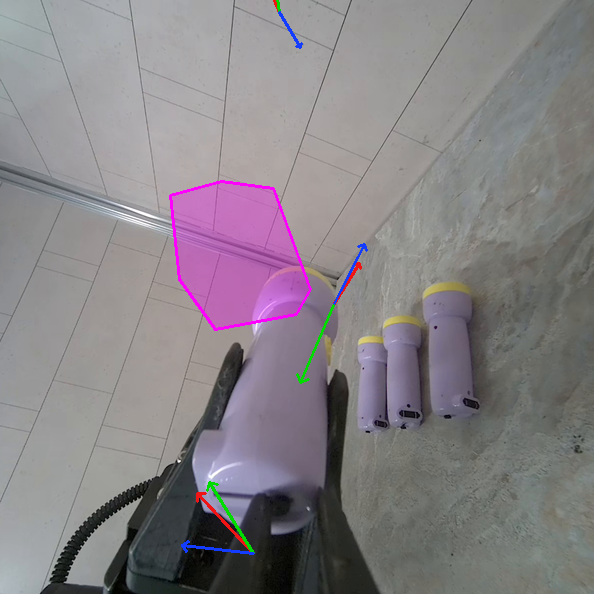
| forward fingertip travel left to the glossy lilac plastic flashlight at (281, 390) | 3 cm |
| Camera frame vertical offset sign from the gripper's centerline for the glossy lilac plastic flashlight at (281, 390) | up |
